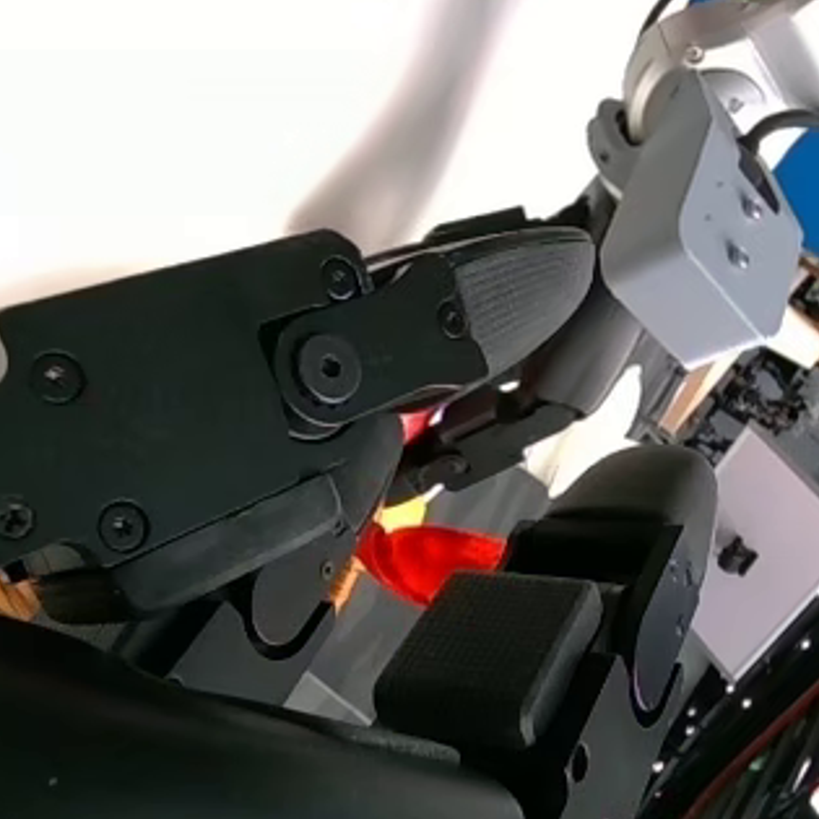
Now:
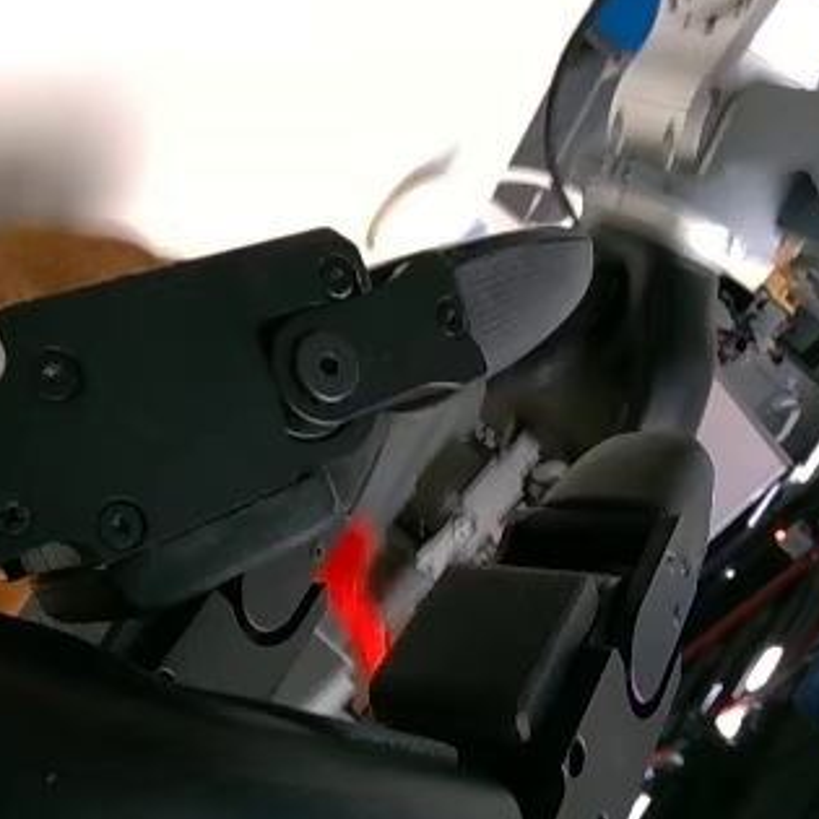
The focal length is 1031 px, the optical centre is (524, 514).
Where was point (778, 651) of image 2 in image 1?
out of view
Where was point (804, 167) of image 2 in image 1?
moved
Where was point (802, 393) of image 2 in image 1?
out of view
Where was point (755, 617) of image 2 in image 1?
out of view
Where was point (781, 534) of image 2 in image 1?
out of view
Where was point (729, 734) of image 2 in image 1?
out of view
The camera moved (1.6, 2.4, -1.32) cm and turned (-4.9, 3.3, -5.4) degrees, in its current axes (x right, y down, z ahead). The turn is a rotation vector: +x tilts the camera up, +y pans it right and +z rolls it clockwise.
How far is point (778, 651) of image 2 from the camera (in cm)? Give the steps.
Same point in image 1: out of view, so can't triangulate
Depth by eye ≈ 471.7 cm
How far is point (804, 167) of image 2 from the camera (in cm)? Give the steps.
Same point in image 1: it moved, so can't triangulate
Depth by eye ≈ 30.3 cm
